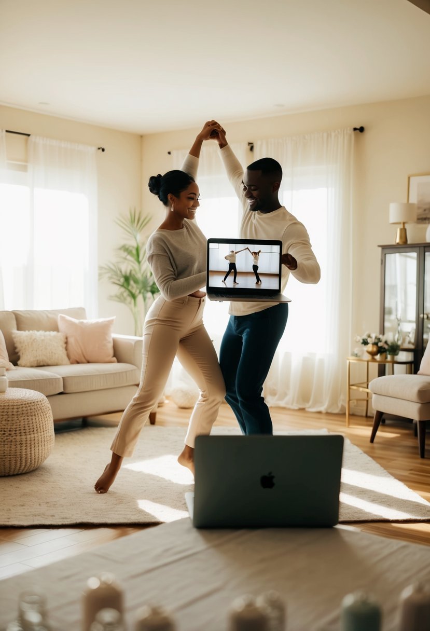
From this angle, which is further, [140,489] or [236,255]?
[140,489]

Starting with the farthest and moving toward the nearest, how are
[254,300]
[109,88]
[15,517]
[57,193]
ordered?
1. [57,193]
2. [109,88]
3. [15,517]
4. [254,300]

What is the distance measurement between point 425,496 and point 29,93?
436 centimetres

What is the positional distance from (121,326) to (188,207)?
4.16 m

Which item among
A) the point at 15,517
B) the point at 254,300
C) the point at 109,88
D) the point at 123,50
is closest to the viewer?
the point at 254,300

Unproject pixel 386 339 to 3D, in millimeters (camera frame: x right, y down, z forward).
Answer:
(1340, 188, 5129)

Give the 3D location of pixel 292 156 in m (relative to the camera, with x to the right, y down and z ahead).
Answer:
(0.71, -1.46, 6.04)

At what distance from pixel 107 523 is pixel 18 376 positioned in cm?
182

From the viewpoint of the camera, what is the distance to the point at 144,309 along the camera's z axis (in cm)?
693

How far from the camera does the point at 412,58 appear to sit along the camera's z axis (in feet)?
14.5

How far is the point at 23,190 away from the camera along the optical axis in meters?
5.95

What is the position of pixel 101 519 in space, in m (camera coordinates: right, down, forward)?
(-0.52, 0.93, 3.00)

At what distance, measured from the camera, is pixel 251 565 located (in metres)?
1.24

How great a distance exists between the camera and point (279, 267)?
239cm

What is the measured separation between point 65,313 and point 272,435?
14.1ft

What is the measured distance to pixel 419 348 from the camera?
5109 mm

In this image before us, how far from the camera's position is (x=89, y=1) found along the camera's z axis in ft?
11.7

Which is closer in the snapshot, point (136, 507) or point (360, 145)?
point (136, 507)

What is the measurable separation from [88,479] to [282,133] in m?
3.85

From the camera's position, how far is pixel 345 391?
230 inches

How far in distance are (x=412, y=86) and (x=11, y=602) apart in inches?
196

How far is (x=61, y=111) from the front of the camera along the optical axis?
6.11 meters
